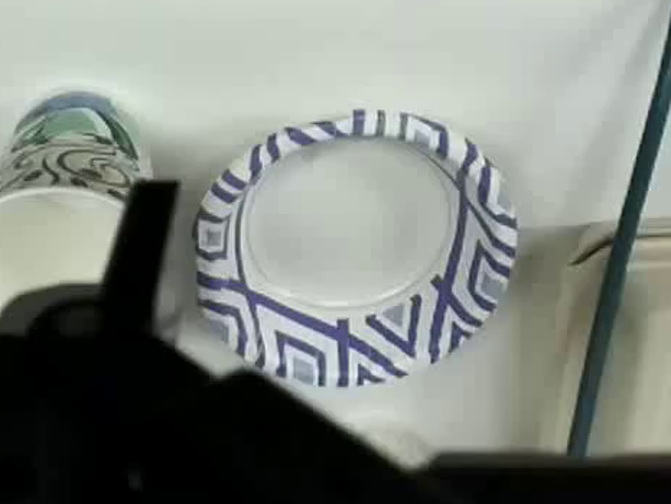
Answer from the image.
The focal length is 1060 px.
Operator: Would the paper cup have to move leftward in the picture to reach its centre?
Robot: no
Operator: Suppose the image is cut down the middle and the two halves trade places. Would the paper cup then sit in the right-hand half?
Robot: yes
